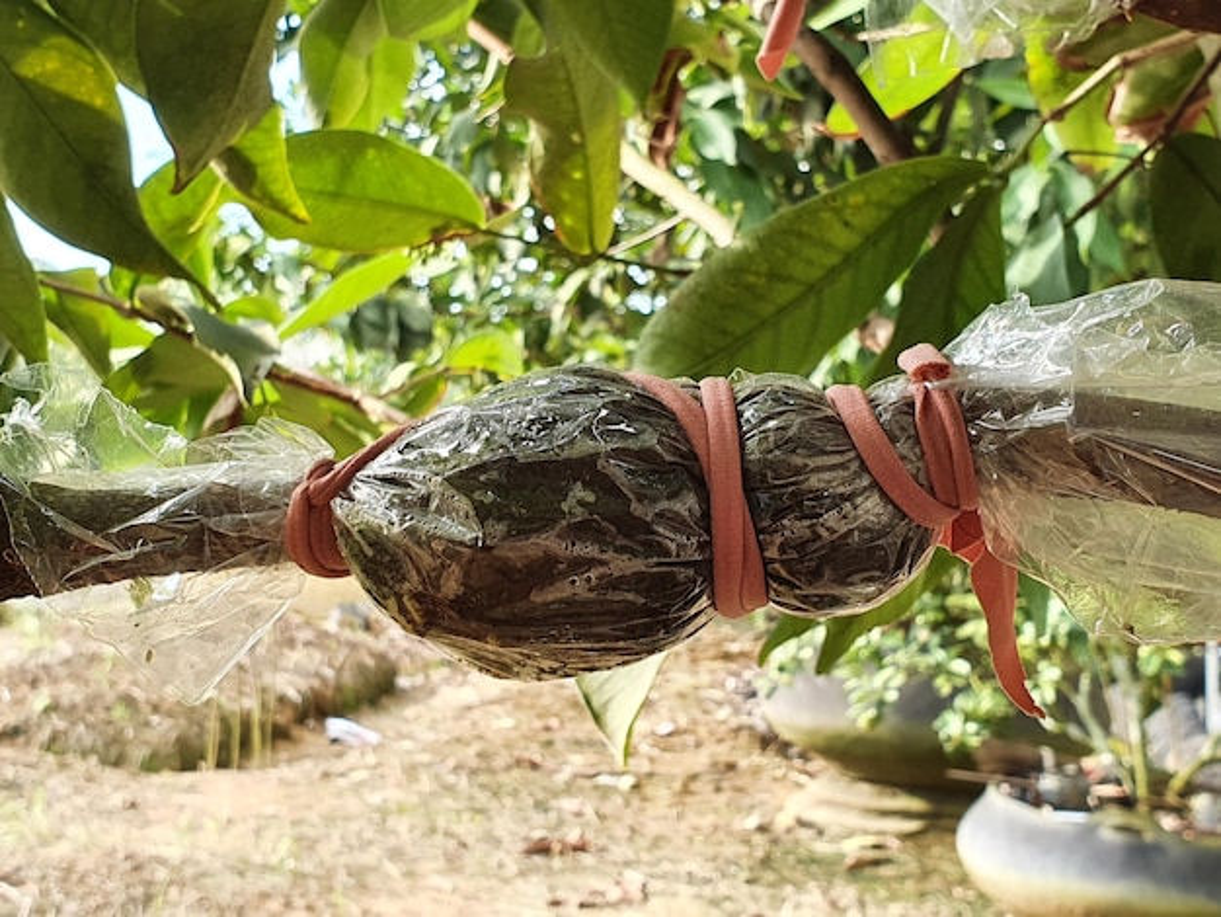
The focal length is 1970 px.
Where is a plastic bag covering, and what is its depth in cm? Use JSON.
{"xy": [607, 519], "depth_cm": 36.2}
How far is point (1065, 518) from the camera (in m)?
0.386
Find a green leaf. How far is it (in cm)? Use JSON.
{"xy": [804, 276], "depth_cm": 53.9}
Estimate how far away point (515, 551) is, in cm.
36.2
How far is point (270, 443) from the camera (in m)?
0.431
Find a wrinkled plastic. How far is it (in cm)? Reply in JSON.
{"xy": [1118, 449], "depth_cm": 36.4}
